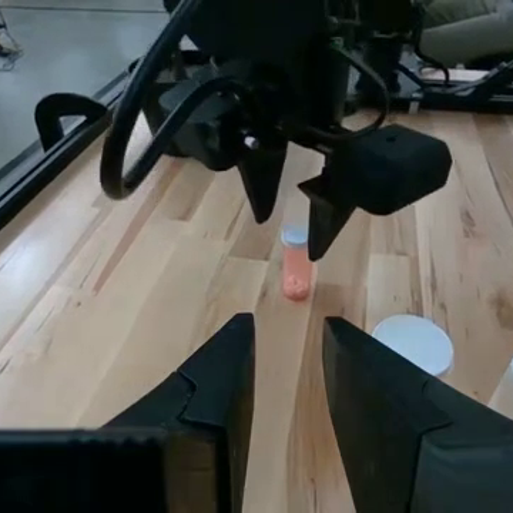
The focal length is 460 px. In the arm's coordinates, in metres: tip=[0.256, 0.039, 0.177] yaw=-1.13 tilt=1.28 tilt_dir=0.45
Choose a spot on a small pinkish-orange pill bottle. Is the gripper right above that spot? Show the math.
Small pinkish-orange pill bottle: at (294, 271)
Going straight down, the gripper lands: below the image
Gap right in the image ≈ 0.016 m
Gap up in the image ≈ 0.208 m
Image right, in the arm's axes = (cos(yaw), sin(yaw)) = (cos(-1.13), sin(-1.13)) = (0.427, -0.904)
Image up, in the arm's axes = (-sin(yaw), cos(yaw)) = (0.904, 0.427)
Move = gap right · image right + gap up · image up = 0.016 · (0.427, -0.904) + 0.208 · (0.904, 0.427) = (0.195, 0.074) m
Goal = tip + move = (0.256, 0.039) + (0.195, 0.074) = (0.451, 0.113) m
Distance to move = √(0.195² + 0.074²) = 0.209 m
Lined up (within 0.02 m)? 0.209 ≥ 0.02, so no
